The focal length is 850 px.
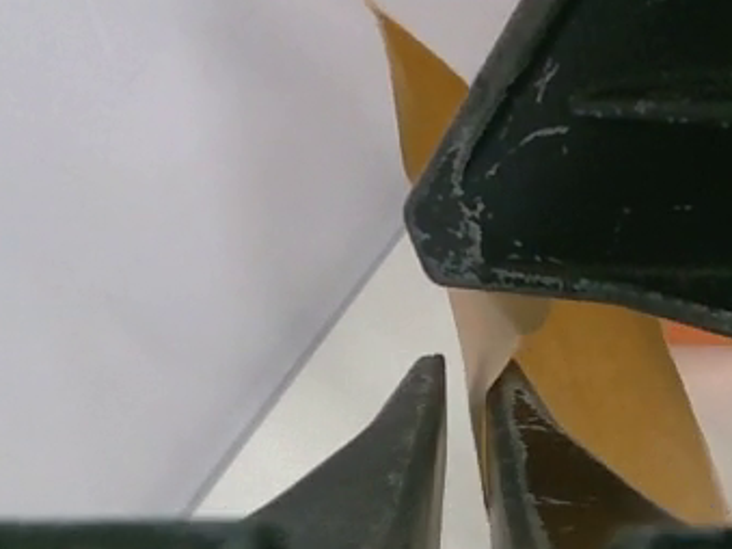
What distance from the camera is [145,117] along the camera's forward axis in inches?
24.11

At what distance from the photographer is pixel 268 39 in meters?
0.626

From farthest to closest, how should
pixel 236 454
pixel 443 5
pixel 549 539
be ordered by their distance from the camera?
1. pixel 236 454
2. pixel 443 5
3. pixel 549 539

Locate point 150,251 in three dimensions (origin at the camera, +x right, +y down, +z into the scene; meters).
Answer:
(-0.161, -0.017, 0.665)

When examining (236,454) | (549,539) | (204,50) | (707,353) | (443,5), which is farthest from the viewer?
(236,454)

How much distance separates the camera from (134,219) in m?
0.646

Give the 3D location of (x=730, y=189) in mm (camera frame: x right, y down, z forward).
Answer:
(35, -8, 78)

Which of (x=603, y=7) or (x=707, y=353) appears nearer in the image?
(x=603, y=7)

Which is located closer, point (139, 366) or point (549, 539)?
point (549, 539)

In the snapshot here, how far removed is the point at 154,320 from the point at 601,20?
0.648m

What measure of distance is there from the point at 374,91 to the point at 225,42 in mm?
132

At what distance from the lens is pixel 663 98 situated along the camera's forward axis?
7.9 centimetres

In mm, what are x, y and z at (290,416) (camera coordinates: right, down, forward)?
(-64, 123, 750)

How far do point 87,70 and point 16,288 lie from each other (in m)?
0.165

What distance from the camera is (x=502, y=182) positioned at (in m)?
0.097

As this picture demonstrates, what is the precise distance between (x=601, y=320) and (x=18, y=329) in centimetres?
56.5

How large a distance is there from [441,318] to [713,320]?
1.960ft

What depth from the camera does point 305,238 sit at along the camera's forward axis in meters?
0.728

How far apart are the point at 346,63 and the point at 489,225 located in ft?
1.921

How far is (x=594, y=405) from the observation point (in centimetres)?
16.5

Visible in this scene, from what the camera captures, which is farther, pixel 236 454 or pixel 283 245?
pixel 236 454

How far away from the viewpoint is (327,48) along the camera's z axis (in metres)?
0.650

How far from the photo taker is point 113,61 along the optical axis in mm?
583
